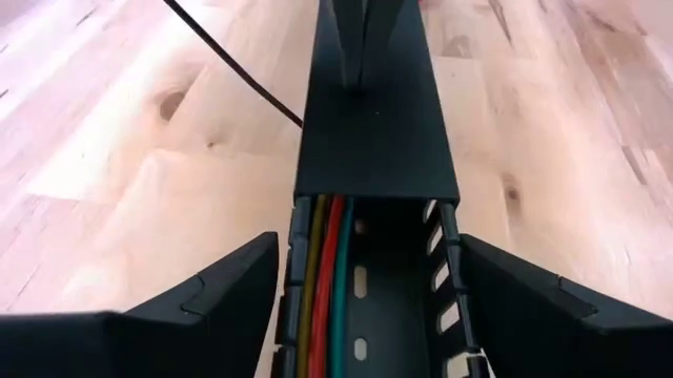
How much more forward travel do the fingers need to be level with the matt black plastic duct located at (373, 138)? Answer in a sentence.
For the fingertips to be even with the matt black plastic duct located at (373, 138), the arm must advance 0.025 m.
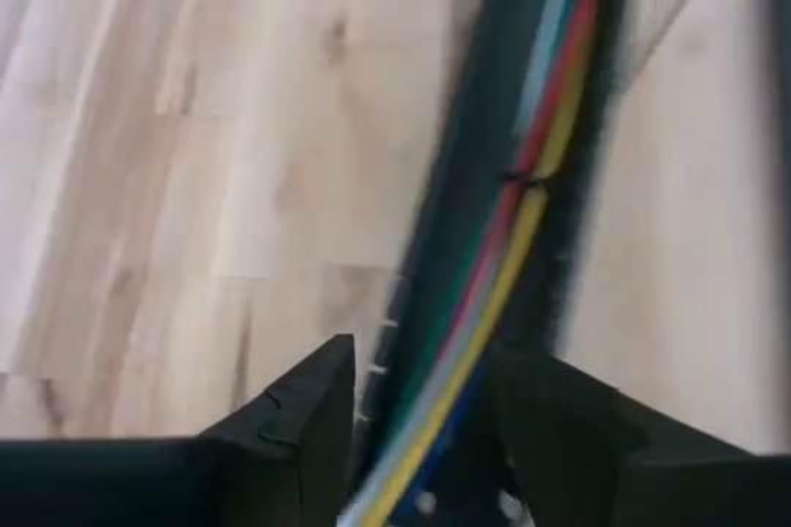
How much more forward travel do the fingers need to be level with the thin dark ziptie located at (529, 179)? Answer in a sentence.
For the fingertips to be even with the thin dark ziptie located at (529, 179), the arm must advance 0.091 m.
